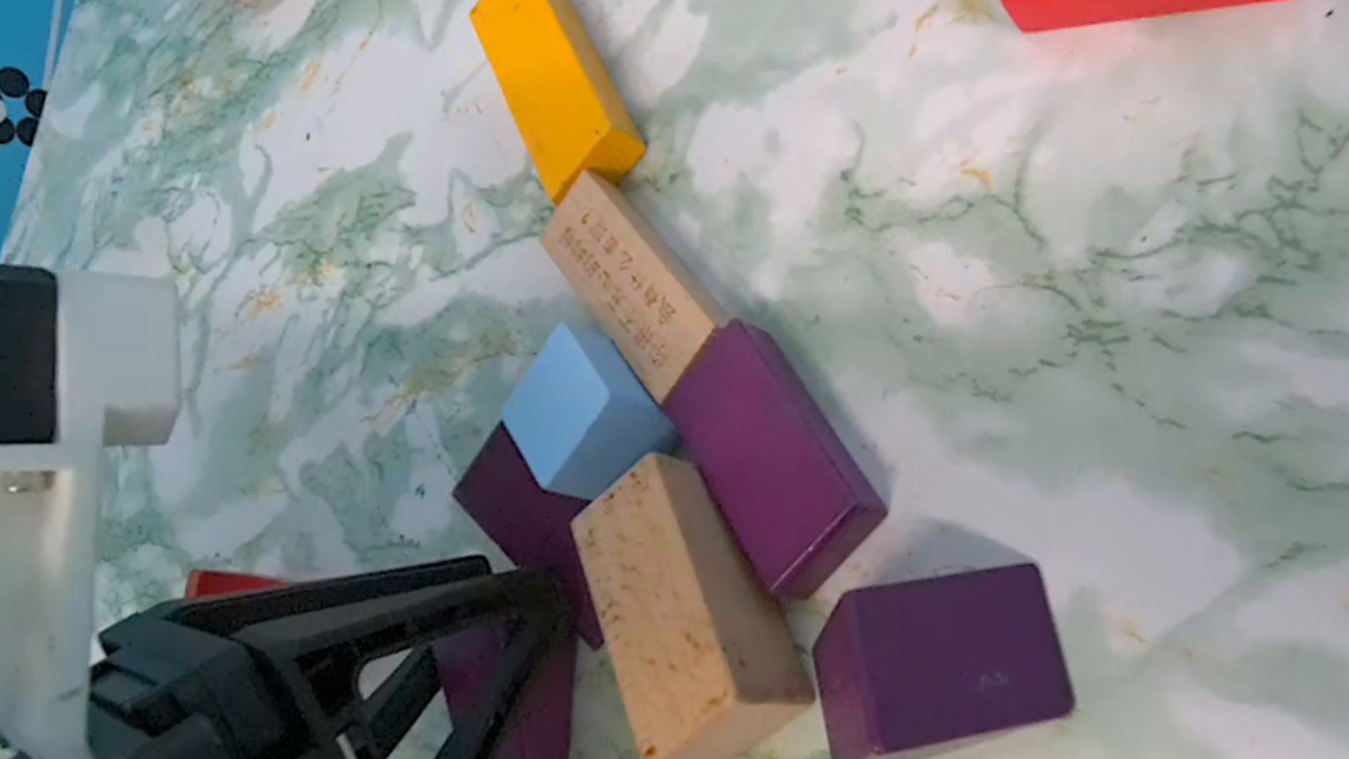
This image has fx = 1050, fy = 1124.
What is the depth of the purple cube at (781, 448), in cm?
24.9
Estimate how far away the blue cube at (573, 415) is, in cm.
26.2
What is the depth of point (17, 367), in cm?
19.1
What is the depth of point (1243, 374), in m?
0.20
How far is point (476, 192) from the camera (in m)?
0.34
